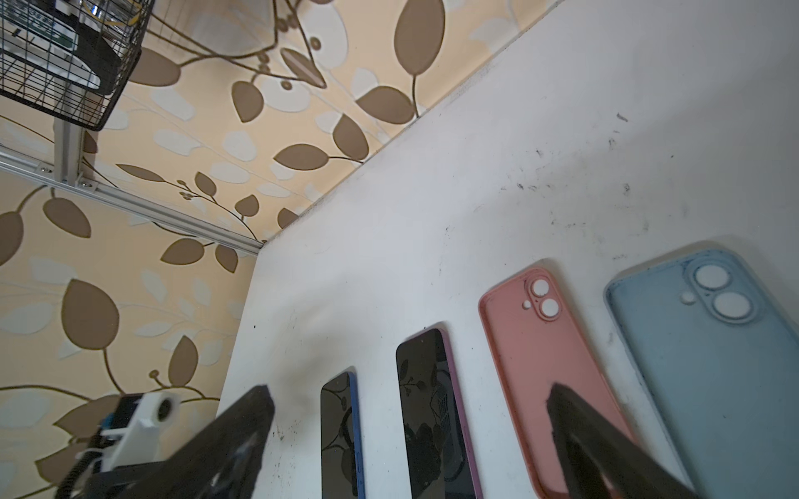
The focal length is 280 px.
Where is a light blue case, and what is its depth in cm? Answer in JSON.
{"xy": [717, 364], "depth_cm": 16.2}
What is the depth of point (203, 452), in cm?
6.9
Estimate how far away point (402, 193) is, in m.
0.441
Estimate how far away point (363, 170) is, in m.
0.565
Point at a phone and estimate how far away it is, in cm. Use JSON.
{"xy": [442, 470], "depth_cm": 24.6}
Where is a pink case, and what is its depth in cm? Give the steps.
Pixel: (539, 349)
Edges: (508, 403), (594, 360)
Size in pixels = sqrt((594 - 508)^2 + (403 - 360)^2) = 96 px
Physical size ≈ 7.2 cm
Depth = focal length * physical size / size in pixels = 280 * 7.2 / 96 = 21.0 cm
